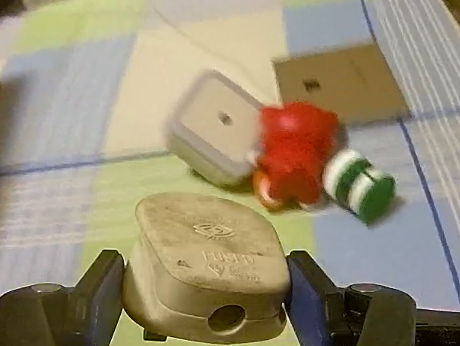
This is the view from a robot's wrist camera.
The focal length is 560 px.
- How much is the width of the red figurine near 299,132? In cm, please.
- 4.1 cm
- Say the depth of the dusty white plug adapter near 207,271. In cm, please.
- The camera is 12.4 cm from the dusty white plug adapter near 207,271.
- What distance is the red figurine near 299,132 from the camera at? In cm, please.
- Looks like 34.8 cm.
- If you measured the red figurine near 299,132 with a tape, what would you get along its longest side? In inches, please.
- Somewhere around 2.5 in.
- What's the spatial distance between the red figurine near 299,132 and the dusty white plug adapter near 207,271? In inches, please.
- Looks like 9.2 in.
